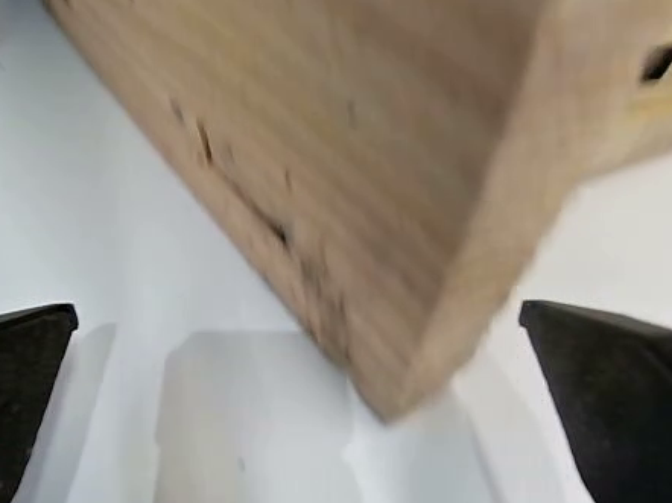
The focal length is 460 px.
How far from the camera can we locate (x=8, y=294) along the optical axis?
127 millimetres

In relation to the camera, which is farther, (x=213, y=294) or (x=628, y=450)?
(x=213, y=294)

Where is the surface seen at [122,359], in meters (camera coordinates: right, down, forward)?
(-0.057, 0.029, 0.119)

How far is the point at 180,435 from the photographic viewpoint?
108 millimetres

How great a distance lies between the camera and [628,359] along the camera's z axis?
0.228 feet

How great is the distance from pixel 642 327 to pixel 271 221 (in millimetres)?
79

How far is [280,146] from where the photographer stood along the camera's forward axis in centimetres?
9.2

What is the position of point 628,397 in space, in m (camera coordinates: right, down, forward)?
(0.043, 0.022, 0.069)

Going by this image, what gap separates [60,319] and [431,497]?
90 millimetres

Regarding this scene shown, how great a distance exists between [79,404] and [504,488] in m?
0.105

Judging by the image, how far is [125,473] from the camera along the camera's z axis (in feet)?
0.330

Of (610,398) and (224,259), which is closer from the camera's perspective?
(610,398)

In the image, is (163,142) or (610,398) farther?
(163,142)

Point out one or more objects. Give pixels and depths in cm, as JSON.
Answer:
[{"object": "flat white scrap", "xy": [412, 482], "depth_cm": 10.6}]

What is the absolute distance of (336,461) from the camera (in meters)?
0.107

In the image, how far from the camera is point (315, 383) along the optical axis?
120 millimetres

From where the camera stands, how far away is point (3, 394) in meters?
0.074

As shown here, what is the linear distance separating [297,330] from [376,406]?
1.22 inches
